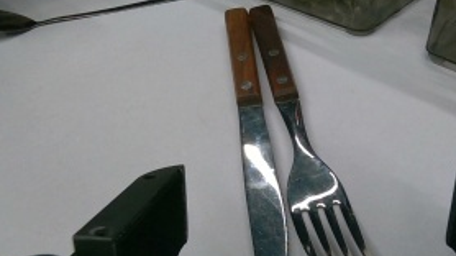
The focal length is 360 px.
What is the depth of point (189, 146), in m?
0.176
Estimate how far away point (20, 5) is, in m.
0.325
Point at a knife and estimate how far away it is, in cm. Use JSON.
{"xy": [266, 215], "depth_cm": 14.3}
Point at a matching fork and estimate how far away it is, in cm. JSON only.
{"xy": [317, 196], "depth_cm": 14.7}
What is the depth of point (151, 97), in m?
0.207
